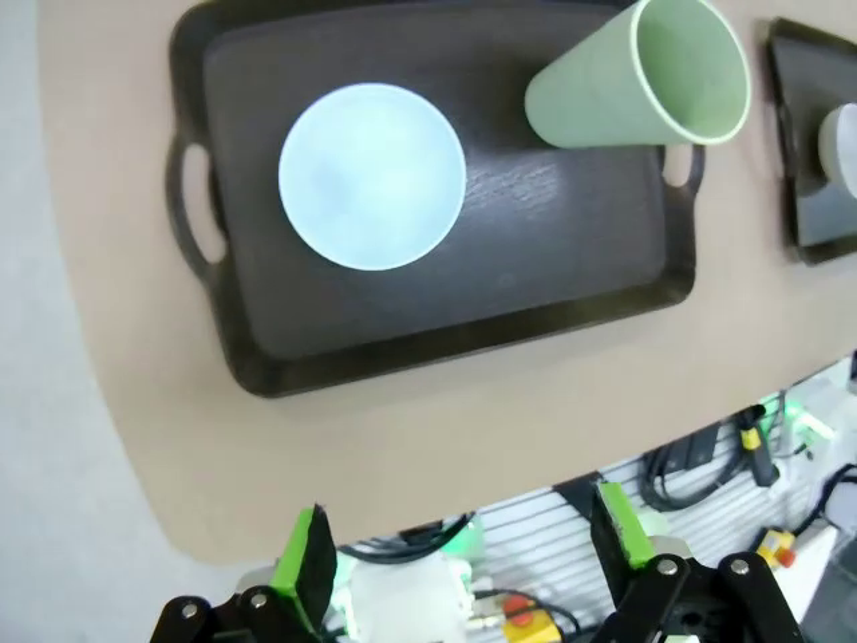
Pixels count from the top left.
How broad is the bowl at pixel column 372, row 170 (m)? Tell me briefly.
Something like 0.13 m.
What's the distance to the tray at pixel column 567, row 240 from the camera position (m)? Tell me briefly.
Roughly 0.40 m from the viewpoint.
